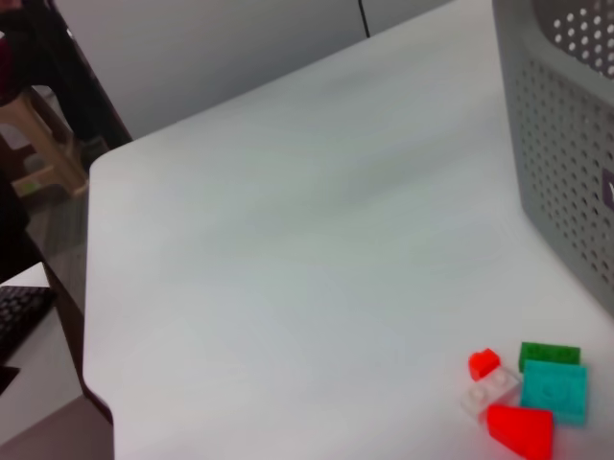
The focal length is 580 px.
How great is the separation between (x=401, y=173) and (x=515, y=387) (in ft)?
0.80

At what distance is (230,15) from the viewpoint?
82.5cm

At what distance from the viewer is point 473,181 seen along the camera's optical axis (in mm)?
481

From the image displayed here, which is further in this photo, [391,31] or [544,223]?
[391,31]

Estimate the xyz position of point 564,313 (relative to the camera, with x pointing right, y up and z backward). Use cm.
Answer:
(15.3, -4.9, -35.6)

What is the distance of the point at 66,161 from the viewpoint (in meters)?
2.68

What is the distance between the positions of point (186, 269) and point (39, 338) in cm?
47.3

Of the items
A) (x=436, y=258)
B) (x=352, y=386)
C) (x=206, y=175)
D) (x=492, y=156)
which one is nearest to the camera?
(x=352, y=386)

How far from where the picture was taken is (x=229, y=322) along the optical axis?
17.62 inches

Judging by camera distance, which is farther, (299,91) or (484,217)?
(299,91)

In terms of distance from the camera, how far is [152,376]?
1.417 feet

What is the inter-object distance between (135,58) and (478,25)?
0.48m

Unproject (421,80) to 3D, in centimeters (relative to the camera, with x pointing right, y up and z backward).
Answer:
(12.0, 16.9, -64.4)

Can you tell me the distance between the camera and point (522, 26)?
0.972 ft

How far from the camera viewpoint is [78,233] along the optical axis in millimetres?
2436

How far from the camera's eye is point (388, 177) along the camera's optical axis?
52.5 cm

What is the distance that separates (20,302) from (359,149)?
657 mm

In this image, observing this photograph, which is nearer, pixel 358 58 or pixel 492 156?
pixel 492 156

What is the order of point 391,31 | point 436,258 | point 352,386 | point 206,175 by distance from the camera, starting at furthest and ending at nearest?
point 391,31 > point 206,175 > point 436,258 > point 352,386

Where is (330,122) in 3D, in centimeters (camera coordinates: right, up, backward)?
(1.9, 12.3, -64.0)

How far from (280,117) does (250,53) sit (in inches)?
8.72

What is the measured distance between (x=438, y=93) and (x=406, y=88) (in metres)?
0.04

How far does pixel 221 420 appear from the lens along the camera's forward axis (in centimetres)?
38.0
